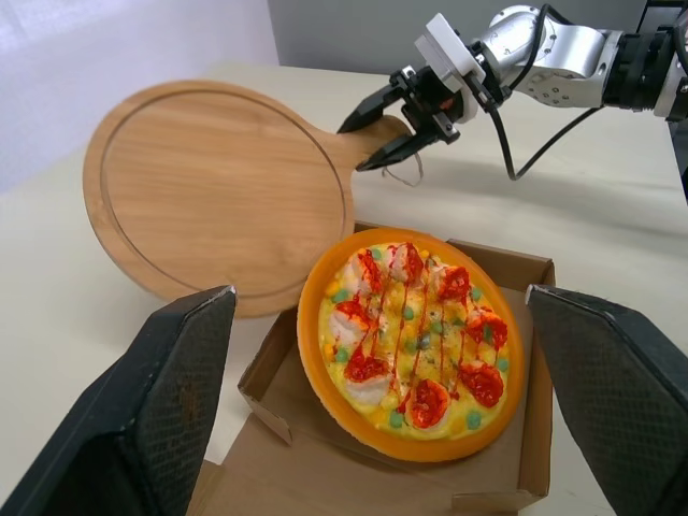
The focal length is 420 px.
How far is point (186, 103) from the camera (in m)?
0.31
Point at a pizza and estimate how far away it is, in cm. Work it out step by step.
Location: (414, 341)
Edges: (317, 332), (512, 350)
Size in the image = sqrt((512 - 317)**2 + (350 - 332)**2) = 196 px
Actual size ~ 14.3 cm
Distance from the camera = focal length * actual size / size in the image = 420 * 14.3 / 196 = 30.6 cm
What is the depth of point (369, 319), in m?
0.29
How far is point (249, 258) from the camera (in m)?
0.30
